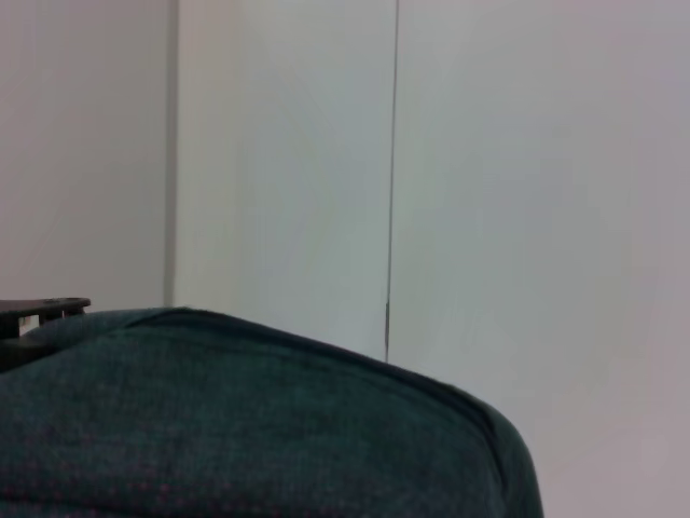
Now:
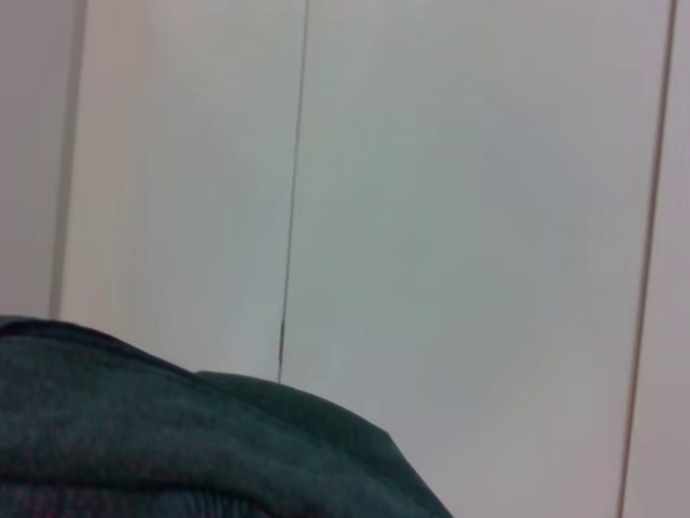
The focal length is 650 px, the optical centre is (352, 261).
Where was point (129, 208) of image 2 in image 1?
[236, 194]
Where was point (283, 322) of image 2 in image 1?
[392, 304]
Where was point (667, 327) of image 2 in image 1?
out of view
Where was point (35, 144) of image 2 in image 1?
[145, 135]
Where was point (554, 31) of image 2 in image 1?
out of view
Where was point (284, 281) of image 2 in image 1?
[391, 262]
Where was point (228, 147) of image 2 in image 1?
[328, 128]
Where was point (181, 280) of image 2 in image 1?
[288, 263]
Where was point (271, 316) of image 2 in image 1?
[379, 299]
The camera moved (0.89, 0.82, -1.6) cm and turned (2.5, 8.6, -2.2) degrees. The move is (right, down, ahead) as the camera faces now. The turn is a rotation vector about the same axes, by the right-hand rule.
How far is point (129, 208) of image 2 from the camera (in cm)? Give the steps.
Match in image 1: (236, 194)
Lens distortion: small
Corrected for the turn = (236, 194) rotated by (-2.5, -8.6, 2.2) degrees = (135, 214)
Disparity in x = 135 - 129 = 6 px, too small to triangulate
Estimated depth ≈ 83.9 cm
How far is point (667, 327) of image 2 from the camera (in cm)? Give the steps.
Match in image 1: out of view, so can't triangulate
Estimated depth ≈ 32.5 cm
